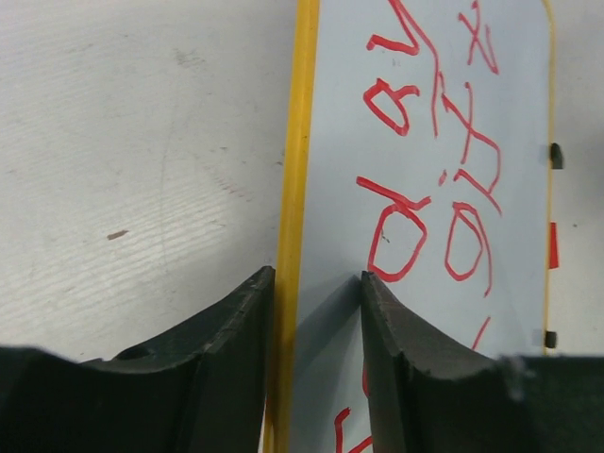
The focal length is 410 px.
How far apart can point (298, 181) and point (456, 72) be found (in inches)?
5.24

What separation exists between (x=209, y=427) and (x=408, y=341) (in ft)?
0.134

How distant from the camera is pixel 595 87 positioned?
0.386 m

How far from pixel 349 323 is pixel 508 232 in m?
0.165

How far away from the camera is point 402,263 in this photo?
0.178 meters

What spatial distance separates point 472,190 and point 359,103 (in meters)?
0.101

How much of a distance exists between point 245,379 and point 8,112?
256 mm

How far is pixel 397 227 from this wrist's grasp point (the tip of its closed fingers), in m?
0.048

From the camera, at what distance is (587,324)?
14.34 inches

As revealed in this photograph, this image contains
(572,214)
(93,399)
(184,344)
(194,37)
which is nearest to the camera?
(93,399)

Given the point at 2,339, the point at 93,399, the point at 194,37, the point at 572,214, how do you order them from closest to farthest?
the point at 93,399 < the point at 2,339 < the point at 194,37 < the point at 572,214

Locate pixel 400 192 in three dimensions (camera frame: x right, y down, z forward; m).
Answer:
(0.044, -0.015, 0.178)

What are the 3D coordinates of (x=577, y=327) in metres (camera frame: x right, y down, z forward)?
(0.258, 0.094, 0.361)

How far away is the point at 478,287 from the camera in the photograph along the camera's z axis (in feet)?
0.756

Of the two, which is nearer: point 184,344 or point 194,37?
point 184,344

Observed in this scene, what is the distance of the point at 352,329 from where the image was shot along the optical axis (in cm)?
15.3

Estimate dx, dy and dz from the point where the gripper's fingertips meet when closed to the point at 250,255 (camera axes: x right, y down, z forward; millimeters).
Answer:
(-41, 2, 143)

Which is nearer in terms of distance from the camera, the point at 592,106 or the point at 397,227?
the point at 397,227

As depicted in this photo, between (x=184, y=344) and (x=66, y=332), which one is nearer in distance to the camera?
(x=184, y=344)

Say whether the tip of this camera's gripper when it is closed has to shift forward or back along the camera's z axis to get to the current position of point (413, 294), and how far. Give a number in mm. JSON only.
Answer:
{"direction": "forward", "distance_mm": 34}

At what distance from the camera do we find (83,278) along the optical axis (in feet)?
0.875

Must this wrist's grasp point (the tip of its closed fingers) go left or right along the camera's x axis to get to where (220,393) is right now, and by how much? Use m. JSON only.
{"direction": "left", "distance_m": 0.022}

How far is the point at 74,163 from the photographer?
270 millimetres

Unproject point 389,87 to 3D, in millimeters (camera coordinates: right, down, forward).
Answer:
(38, -61, 176)

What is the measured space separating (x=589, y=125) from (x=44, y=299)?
48.0cm

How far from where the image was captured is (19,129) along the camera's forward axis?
0.866 ft

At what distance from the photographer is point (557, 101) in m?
0.373
